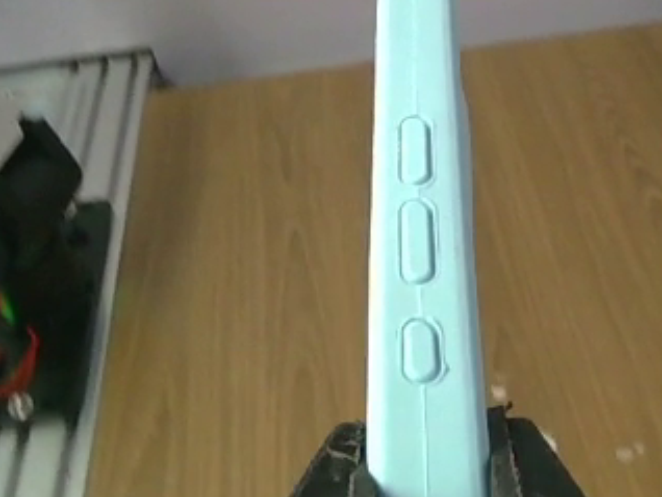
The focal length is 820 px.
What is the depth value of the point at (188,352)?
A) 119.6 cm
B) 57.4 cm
B

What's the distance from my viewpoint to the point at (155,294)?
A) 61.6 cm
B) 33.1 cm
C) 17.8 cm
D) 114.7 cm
A

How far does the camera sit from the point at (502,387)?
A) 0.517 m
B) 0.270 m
A

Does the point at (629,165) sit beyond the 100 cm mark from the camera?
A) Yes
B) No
B

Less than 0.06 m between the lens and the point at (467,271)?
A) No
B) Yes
A

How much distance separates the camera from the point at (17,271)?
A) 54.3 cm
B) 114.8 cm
A

